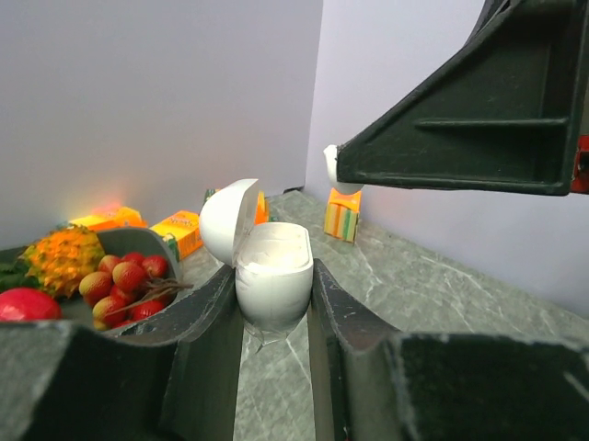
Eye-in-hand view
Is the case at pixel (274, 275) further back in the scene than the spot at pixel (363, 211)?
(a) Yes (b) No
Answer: b
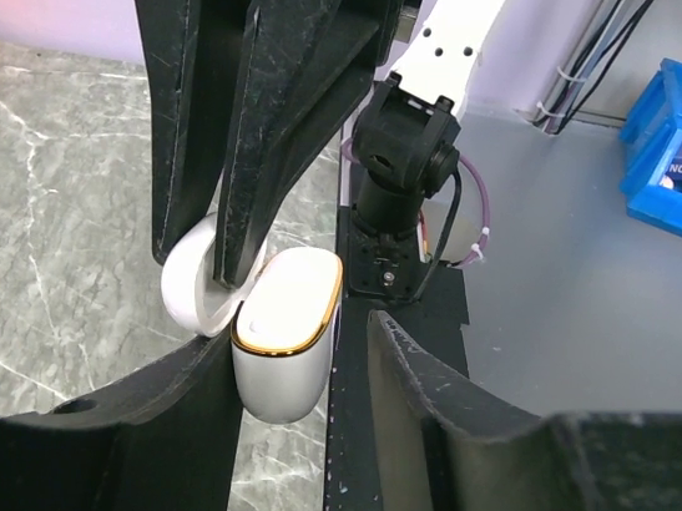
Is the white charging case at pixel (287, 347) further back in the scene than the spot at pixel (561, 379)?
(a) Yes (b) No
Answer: b
